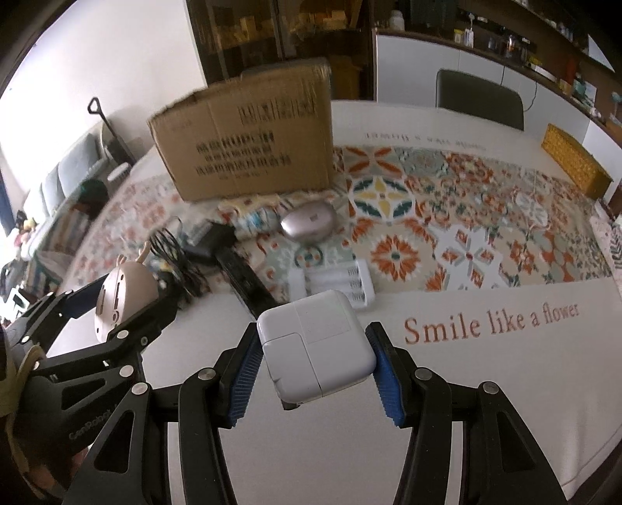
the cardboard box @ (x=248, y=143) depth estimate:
25.2 cm
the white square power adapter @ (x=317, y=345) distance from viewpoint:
9.5 cm
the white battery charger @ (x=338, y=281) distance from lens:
22.2 cm
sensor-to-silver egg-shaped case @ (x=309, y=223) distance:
24.3 cm
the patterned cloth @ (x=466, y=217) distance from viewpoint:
26.5 cm
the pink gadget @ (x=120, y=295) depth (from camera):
10.8 cm
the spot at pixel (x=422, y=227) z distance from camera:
26.1 cm
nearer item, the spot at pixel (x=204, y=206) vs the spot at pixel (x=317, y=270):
the spot at pixel (x=317, y=270)
